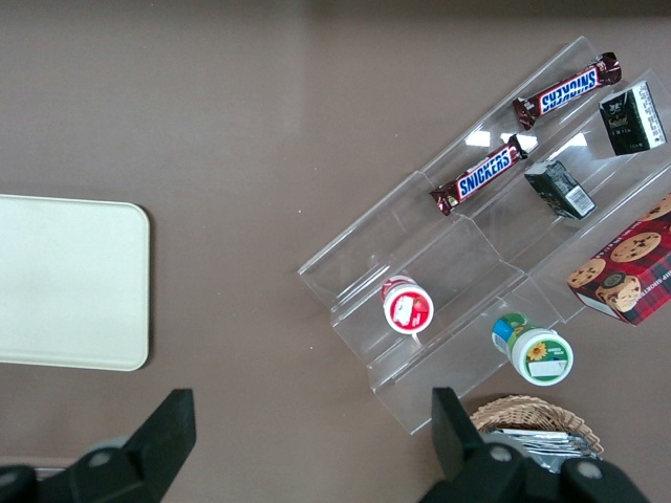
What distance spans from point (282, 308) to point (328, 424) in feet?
0.63

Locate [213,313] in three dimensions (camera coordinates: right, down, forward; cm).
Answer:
(-19.0, 9.7, 61.6)

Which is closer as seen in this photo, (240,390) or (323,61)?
(323,61)

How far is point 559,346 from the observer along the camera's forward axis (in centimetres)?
37.5

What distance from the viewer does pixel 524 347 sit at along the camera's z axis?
0.38 metres

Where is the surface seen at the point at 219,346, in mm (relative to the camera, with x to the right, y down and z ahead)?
(-183, 147, 622)

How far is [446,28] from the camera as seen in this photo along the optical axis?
563 millimetres

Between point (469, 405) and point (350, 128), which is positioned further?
point (469, 405)

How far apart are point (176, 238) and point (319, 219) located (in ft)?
0.69

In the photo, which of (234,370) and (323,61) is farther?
(234,370)

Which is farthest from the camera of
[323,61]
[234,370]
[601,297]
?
[234,370]

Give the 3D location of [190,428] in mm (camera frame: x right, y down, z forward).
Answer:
(-50, 59, 137)

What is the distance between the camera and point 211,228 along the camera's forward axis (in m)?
0.60

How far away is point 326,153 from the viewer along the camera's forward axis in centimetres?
58.5

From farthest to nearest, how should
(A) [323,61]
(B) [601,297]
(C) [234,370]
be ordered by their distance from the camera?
1. (C) [234,370]
2. (A) [323,61]
3. (B) [601,297]

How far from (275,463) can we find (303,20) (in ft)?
2.13

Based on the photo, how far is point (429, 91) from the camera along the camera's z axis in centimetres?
57.3

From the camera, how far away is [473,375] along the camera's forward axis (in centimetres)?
52.2

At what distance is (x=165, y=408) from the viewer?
12.4 cm

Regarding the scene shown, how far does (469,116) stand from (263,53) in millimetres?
295

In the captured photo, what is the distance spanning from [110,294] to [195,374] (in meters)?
0.17

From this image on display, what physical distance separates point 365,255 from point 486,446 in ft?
1.63

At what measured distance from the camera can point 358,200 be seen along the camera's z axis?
593mm
